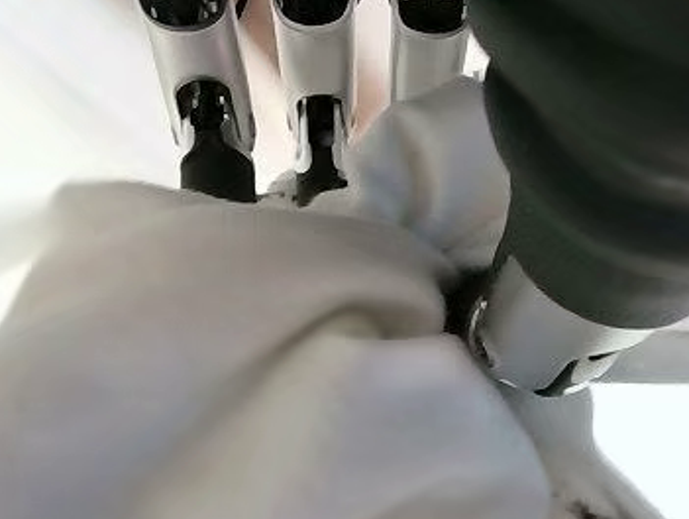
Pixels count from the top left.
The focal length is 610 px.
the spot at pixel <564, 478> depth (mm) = 91
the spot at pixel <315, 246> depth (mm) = 101
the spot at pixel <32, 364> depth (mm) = 99
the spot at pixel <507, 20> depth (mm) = 62
